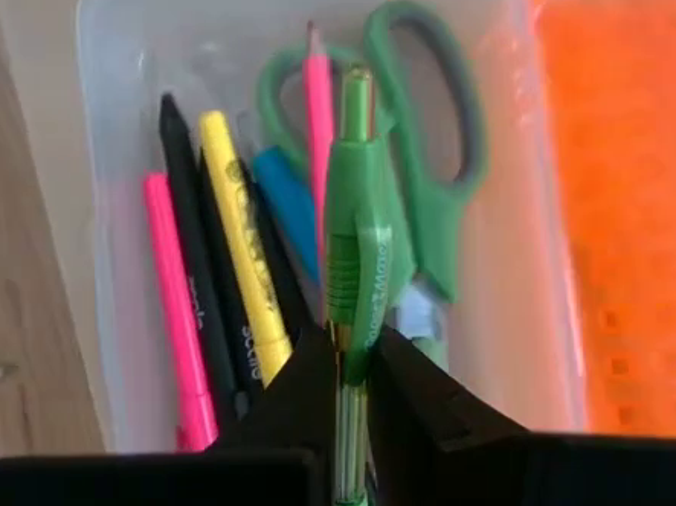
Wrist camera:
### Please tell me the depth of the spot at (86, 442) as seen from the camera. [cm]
16.3

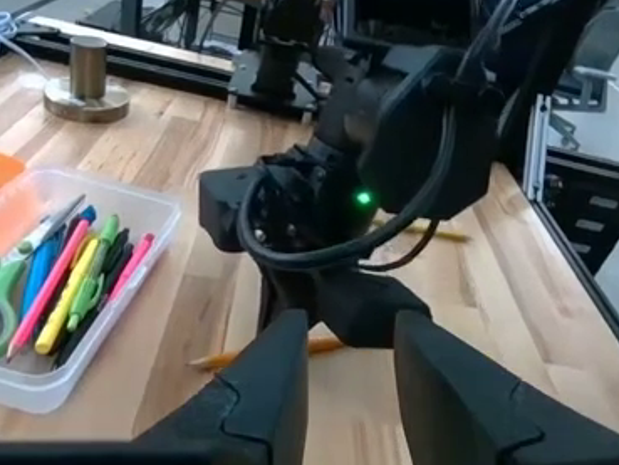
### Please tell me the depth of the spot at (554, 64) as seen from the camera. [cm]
74.7

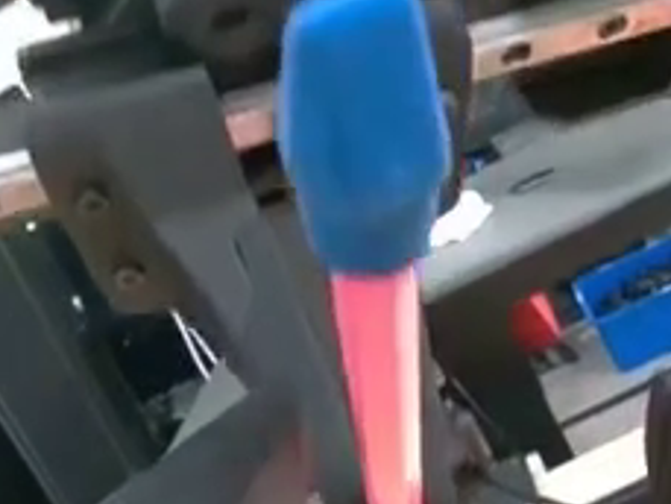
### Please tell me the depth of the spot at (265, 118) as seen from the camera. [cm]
17.1

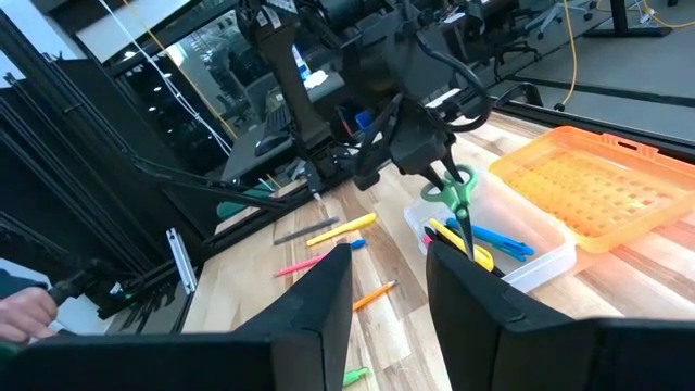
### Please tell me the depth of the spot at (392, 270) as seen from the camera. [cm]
47.7

